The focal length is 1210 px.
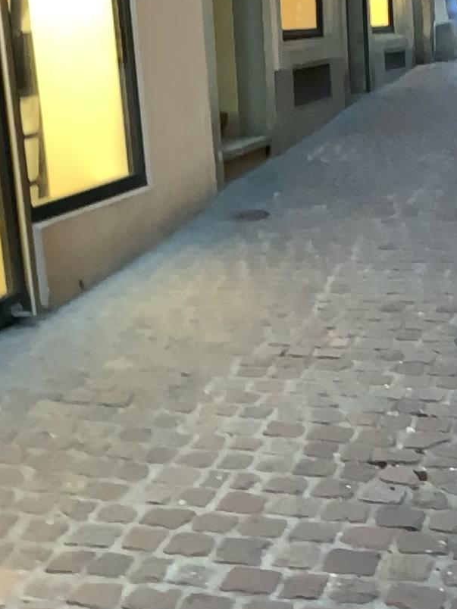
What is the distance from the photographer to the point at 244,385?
11.0 feet

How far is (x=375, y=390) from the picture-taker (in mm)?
3275

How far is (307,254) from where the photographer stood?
478 centimetres

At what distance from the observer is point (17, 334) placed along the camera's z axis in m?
3.91

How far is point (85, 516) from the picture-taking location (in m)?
2.63

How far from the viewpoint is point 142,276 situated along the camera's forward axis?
4574mm
